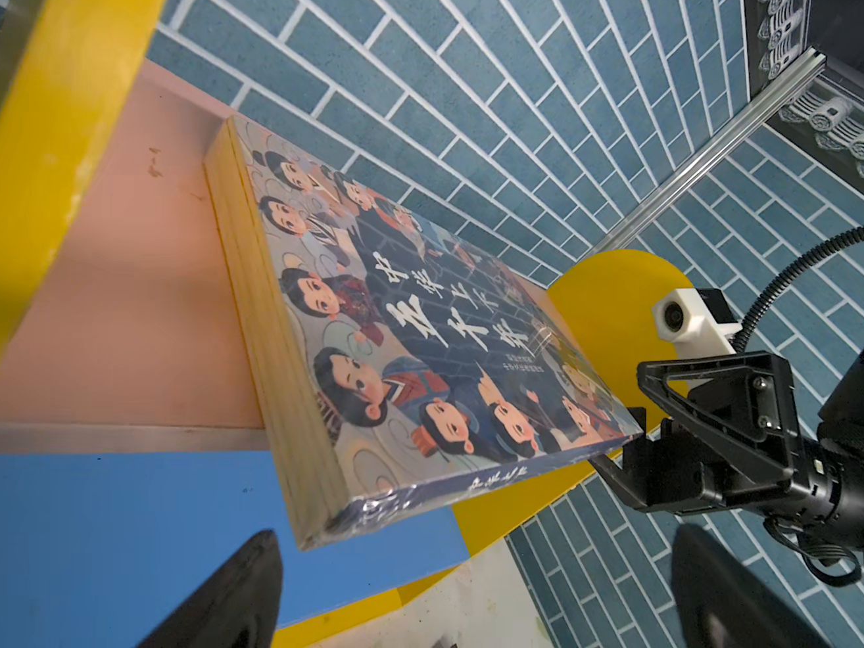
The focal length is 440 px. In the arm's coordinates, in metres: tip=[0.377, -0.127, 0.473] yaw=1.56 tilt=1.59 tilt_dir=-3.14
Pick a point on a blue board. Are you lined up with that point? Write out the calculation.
Blue board: pixel (51, 551)
Where the gripper would land, going straight down: (404, 599)
Gap right in the picture ≈ -0.075 m
Gap up in the picture ≈ 0.134 m
Picture right, in the arm's axes = (cos(yaw), sin(yaw)) = (cos(1.56), sin(1.56)) = (0.011, 1.000)
Picture up, in the arm's axes = (-sin(yaw), cos(yaw)) = (-1.000, 0.011)
Move = gap right × picture right + gap up × picture up = -0.075 × (0.011, 1.000) + 0.134 × (-1.000, 0.011) = (-0.135, -0.074) m
Target = tip + move = (0.377, -0.127) + (-0.135, -0.074) = (0.242, -0.201) m
Distance to move = √((-0.135)² + (-0.074)²) = 0.154 m
Lined up (within 0.02 m)? 0.154 ≥ 0.02, so no
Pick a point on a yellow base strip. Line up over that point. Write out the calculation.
Yellow base strip: pixel (86, 0)
Where the gripper would land, going straight down: (404, 599)
Gap right in the picture ≈ -0.106 m
Gap up in the picture ≈ 0.014 m
Picture right, in the arm's axes = (cos(yaw), sin(yaw)) = (cos(1.56), sin(1.56)) = (0.011, 1.000)
Picture up, in the arm's axes = (-sin(yaw), cos(yaw)) = (-1.000, 0.011)
Move = gap right × picture right + gap up × picture up = -0.106 × (0.011, 1.000) + 0.014 × (-1.000, 0.011) = (-0.015, -0.106) m
Target = tip + move = (0.377, -0.127) + (-0.015, -0.106) = (0.362, -0.233) m
Distance to move = √((-0.015)² + (-0.106)²) = 0.107 m
Lined up before the move (within 0.02 m)? 0.107 ≥ 0.02, so no
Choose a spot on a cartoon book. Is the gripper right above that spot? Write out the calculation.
Cartoon book: pixel (428, 392)
Where the gripper would land, going straight down: (404, 599)
Gap right in the picture ≈ 0.001 m
Gap up in the picture ≈ 0.075 m
Picture right, in the arm's axes = (cos(yaw), sin(yaw)) = (cos(1.56), sin(1.56)) = (0.011, 1.000)
Picture up, in the arm's axes = (-sin(yaw), cos(yaw)) = (-1.000, 0.011)
Move = gap right × picture right + gap up × picture up = 0.001 × (0.011, 1.000) + 0.075 × (-1.000, 0.011) = (-0.075, 0.002) m
Target = tip + move = (0.377, -0.127) + (-0.075, 0.002) = (0.302, -0.125) m
Distance to move = √((-0.075)² + 0.002²) = 0.075 m
Lined up (within 0.02 m)? 0.075 ≥ 0.02, so no
